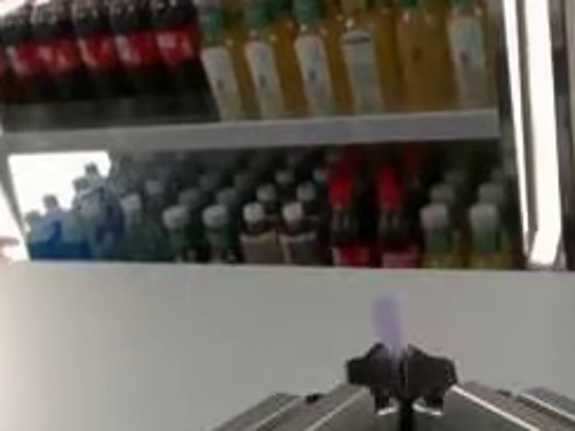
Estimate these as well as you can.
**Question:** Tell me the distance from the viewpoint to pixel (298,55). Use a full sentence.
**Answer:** From the lens, pixel (298,55) is about 42.4 inches away.

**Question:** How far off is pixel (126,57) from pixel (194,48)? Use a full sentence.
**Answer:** Taking depth into account, pixel (194,48) and pixel (126,57) are 4.5 inches apart.

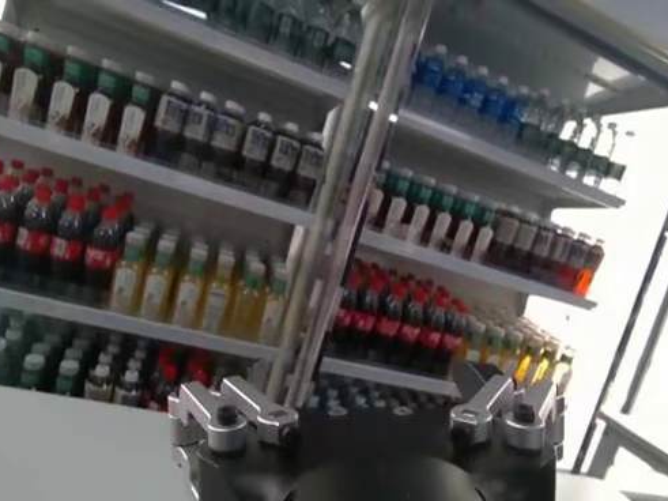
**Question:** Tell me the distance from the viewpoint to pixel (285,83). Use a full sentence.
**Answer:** From the lens, pixel (285,83) is about 48.2 inches away.

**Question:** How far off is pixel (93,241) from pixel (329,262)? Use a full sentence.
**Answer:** Taking depth into account, pixel (329,262) and pixel (93,241) are 21.5 inches apart.

